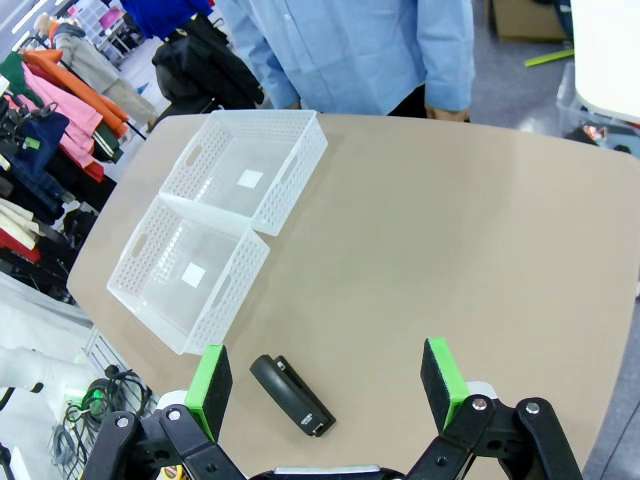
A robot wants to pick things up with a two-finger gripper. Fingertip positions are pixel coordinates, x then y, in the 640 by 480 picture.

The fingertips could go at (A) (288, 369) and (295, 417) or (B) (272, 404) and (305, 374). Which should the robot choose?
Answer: B

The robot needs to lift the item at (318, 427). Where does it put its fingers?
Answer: [[275, 410], [308, 375]]

